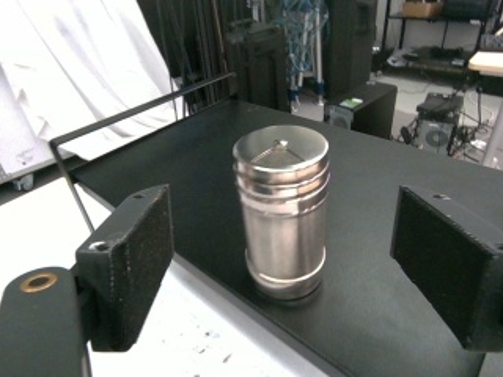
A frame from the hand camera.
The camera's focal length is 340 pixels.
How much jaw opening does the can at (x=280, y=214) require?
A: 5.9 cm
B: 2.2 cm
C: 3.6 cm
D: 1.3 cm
C
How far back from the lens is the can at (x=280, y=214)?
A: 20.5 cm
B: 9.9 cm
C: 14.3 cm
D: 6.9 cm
C
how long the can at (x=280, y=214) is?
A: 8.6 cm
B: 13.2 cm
A
